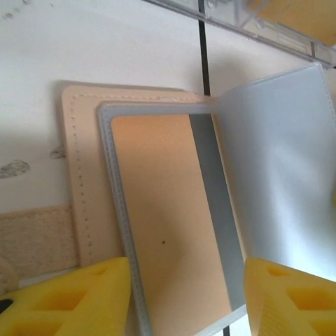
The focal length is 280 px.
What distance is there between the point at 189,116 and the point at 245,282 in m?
0.074

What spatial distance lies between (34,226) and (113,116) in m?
0.049

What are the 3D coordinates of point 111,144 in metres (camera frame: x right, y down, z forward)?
(-0.022, -0.009, 0.108)

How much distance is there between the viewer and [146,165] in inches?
4.35

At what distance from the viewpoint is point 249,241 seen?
0.126 meters

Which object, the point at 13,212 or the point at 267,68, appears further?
the point at 267,68

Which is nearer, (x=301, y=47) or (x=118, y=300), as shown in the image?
(x=118, y=300)

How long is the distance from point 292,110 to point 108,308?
0.334ft

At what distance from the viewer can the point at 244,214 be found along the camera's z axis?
125mm

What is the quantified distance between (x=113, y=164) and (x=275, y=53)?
13.1cm

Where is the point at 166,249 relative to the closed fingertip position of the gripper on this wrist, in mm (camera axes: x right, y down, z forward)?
(-7, -3, 16)

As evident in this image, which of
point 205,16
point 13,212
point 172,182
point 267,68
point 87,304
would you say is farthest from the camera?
point 267,68

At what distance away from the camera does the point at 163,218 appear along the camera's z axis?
0.110 metres

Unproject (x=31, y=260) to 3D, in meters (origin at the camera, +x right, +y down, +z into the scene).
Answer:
(-0.044, 0.030, 0.092)

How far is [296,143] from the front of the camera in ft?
0.375

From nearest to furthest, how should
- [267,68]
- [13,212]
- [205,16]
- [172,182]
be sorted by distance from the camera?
1. [13,212]
2. [172,182]
3. [205,16]
4. [267,68]

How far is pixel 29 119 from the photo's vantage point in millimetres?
97

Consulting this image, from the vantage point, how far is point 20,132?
0.312 ft

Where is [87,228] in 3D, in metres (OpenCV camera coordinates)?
(-0.028, 0.021, 0.098)

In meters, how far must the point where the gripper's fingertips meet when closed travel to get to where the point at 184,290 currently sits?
0.022

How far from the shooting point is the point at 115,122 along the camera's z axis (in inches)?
4.36

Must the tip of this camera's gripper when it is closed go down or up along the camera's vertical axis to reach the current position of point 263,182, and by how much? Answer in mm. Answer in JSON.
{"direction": "up", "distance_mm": 28}

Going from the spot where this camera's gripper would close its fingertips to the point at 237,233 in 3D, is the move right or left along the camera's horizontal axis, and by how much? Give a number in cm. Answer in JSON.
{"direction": "right", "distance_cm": 2.6}

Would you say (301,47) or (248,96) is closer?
(248,96)

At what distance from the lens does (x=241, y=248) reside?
0.127 metres

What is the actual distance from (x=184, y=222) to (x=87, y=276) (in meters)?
0.047

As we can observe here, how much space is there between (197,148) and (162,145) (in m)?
0.018
